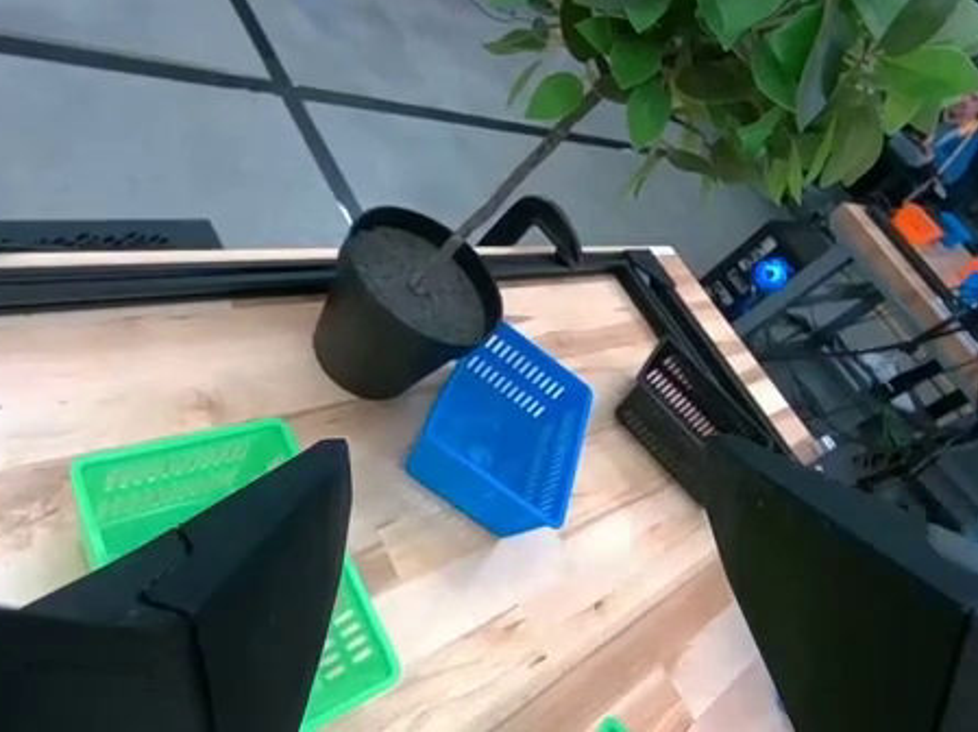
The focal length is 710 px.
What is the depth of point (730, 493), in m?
0.097
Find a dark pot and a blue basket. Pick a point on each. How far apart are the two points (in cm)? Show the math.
Dark pot: at (401, 330), depth ≈ 44.3 cm
Blue basket: at (502, 428), depth ≈ 58.2 cm
Offset across the image ≈ 10.5 cm
Depth offset = 58.2 - 44.3 = 13.9 cm
Straight-line distance = √(offset across the image² + depth offset²) = √(10.5² + 13.9²) = 17.4 cm
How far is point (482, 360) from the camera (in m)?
0.587
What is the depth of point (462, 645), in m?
0.443
